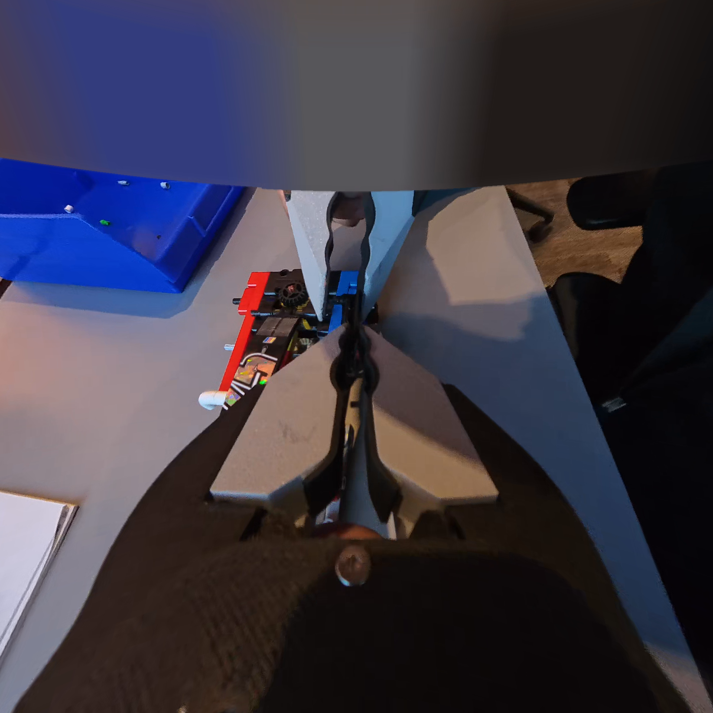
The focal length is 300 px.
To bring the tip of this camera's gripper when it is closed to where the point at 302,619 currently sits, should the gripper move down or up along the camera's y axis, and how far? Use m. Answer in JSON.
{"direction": "down", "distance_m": 0.054}

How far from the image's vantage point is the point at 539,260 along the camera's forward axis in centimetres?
107.0

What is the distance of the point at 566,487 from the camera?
172 millimetres

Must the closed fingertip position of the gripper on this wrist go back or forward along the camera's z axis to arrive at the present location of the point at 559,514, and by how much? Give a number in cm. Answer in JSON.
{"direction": "back", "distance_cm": 9.1}

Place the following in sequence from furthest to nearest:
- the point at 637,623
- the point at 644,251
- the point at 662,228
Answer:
1. the point at 644,251
2. the point at 662,228
3. the point at 637,623

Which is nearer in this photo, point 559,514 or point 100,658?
point 100,658

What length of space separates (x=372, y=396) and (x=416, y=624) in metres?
0.059

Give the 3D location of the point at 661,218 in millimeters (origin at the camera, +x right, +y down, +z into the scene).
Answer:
(198, -90, 195)

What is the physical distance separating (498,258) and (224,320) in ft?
0.824

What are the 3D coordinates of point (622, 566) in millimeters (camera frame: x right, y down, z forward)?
(136, 107, 152)

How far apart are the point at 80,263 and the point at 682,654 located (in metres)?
0.485

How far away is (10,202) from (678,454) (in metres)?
0.688

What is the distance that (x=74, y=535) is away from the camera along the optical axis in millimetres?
208

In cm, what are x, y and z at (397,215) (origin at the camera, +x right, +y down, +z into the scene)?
(2.2, -7.5, 15.9)

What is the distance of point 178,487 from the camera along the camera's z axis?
6.6 cm

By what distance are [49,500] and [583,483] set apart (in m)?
0.361

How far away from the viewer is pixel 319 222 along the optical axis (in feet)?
0.512

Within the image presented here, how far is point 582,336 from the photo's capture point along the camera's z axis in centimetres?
30.2

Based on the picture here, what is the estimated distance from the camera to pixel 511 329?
0.735 ft

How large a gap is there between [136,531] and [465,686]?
0.199 ft

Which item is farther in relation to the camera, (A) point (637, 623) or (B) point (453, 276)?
(B) point (453, 276)

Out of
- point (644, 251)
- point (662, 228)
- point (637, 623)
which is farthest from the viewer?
point (644, 251)

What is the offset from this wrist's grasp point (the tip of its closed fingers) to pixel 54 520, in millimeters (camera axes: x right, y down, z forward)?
(-213, 131, 59)

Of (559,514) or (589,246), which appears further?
(589,246)

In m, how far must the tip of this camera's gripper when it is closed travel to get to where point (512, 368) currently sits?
0.127

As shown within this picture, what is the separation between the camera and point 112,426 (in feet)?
0.800

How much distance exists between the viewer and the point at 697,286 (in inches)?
6.93
